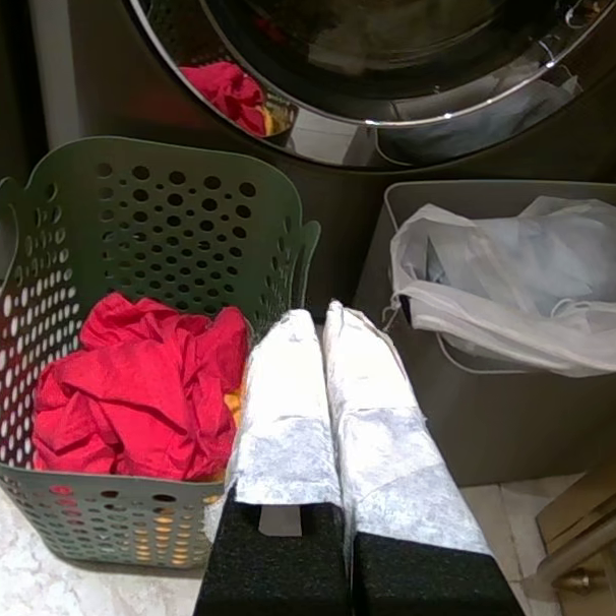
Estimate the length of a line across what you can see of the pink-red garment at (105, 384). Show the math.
True span: about 19.2 cm
Endpoints: (41, 376), (223, 399)
Span in the image = sqrt((223 - 41)^2 + (399 - 376)^2) = 183 px
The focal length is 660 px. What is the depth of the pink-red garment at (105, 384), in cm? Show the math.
Distance = focal length * true span / span in the image = 660 * 19.2 / 183 = 69.2 cm
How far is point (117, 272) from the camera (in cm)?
82.9
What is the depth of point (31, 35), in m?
0.693
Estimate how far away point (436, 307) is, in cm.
61.3
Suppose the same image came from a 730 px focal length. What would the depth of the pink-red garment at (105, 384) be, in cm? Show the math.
Distance = focal length * true span / span in the image = 730 * 19.2 / 183 = 76.6 cm
